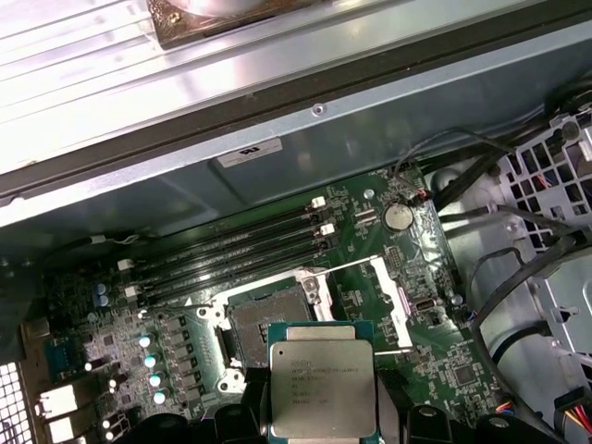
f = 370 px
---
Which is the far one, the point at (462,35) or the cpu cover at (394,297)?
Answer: The cpu cover at (394,297)
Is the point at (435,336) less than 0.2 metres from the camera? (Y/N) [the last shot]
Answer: N
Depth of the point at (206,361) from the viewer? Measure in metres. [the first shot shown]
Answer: 0.268 metres
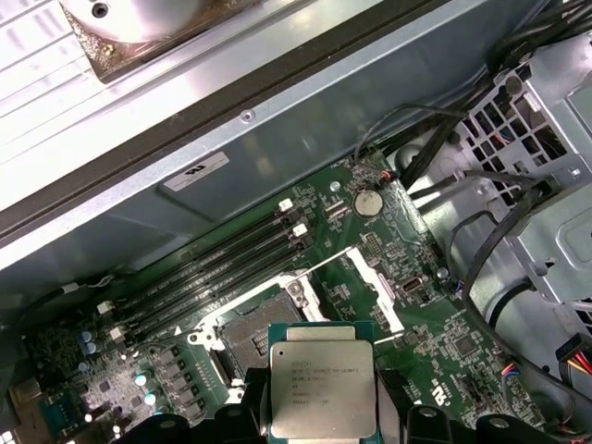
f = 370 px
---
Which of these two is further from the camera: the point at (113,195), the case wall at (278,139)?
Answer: The case wall at (278,139)
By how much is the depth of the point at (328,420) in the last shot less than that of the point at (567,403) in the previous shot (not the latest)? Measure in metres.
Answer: 0.086 metres
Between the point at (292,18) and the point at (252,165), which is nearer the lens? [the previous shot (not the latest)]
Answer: The point at (252,165)
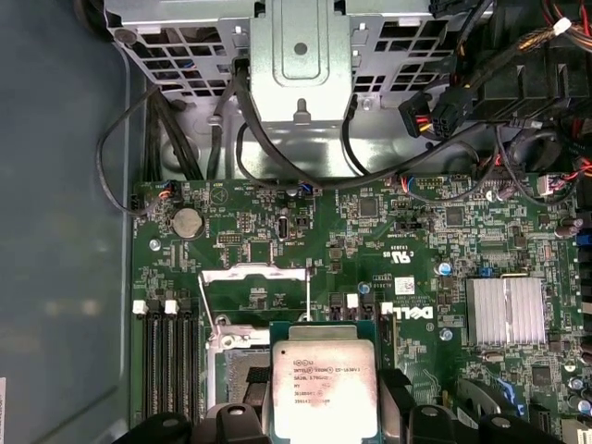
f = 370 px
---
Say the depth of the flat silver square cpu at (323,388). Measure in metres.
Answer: 0.149 metres
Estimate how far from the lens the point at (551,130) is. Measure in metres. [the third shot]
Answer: 0.231 metres
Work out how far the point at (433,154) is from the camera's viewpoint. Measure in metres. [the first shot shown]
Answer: 0.290 metres
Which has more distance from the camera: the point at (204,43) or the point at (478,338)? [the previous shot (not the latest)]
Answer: The point at (204,43)
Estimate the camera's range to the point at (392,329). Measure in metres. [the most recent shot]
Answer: 0.232 metres
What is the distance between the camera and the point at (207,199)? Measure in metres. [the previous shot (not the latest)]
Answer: 0.201 metres
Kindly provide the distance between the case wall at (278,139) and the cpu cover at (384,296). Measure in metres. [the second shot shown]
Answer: 0.155 metres
